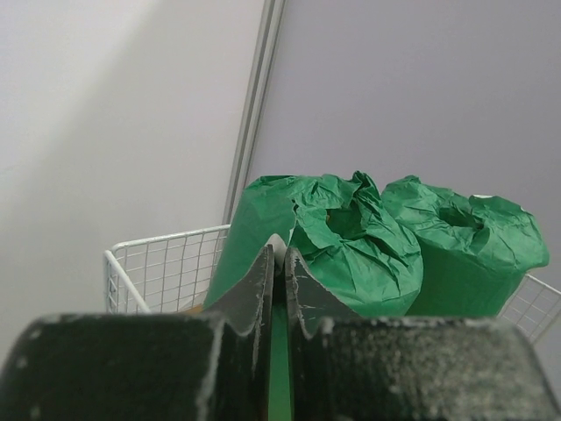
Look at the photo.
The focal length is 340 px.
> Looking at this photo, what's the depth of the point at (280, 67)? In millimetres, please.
657 mm
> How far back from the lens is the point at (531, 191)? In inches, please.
18.5 in
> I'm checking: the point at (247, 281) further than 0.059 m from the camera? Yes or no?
yes
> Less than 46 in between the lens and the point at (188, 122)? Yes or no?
yes
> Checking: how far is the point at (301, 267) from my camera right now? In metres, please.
0.117 m
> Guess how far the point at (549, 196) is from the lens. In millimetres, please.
461 mm
